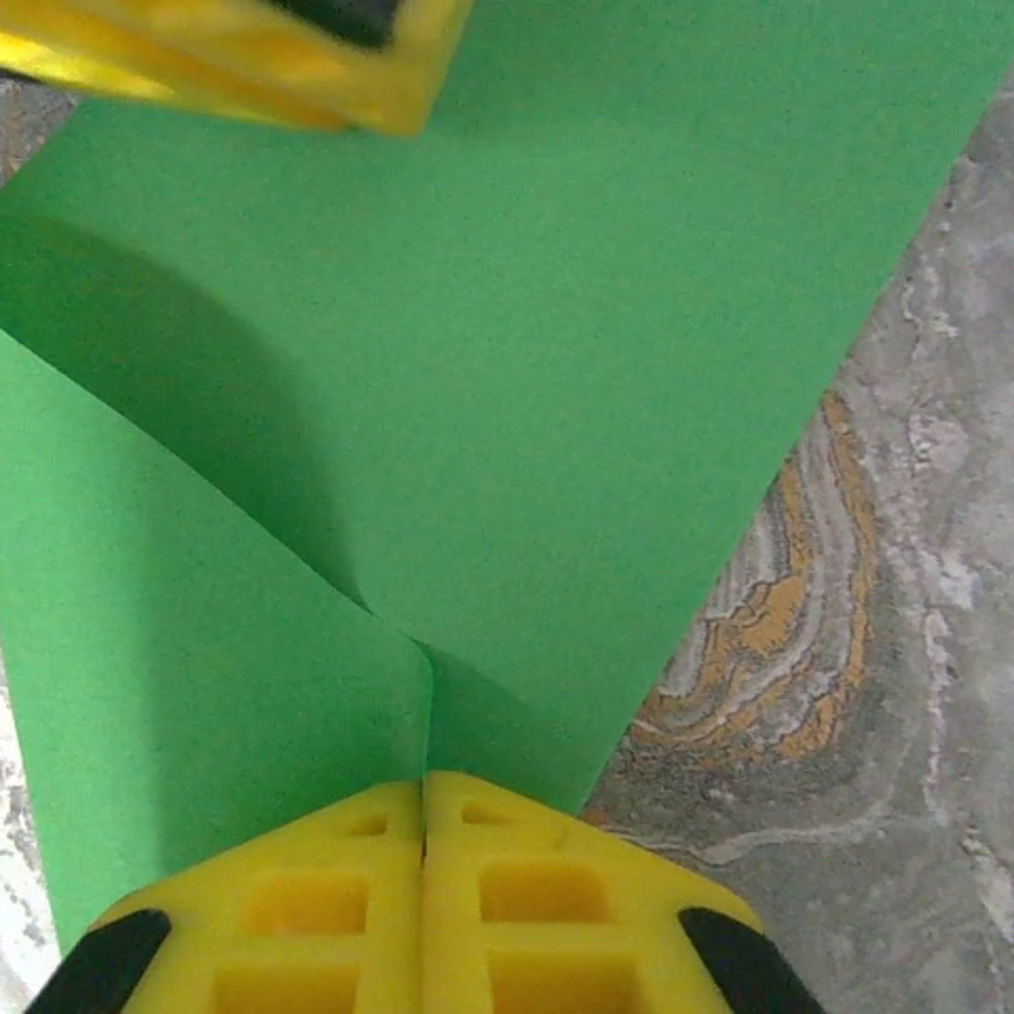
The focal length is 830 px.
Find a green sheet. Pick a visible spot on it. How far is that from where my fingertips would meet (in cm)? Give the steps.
Where the fingertips would meet: at (424, 820), depth ≈ 9.3 cm
Green sheet: at (349, 421), depth ≈ 10.0 cm
Ahead = object depth - fingertip depth = 10.0 - 9.3 = 0.7 cm
Right of the fingertips ≈ -0.9 cm
Down from the fingertips ≈ -4.6 cm
Total distance = √(ahead² + right² + down²) = √(0.7² + (-0.9)² + (-4.6)²) = 4.7 cm
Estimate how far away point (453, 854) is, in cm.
7.2
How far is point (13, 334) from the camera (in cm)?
10.9
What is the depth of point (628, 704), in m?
0.09
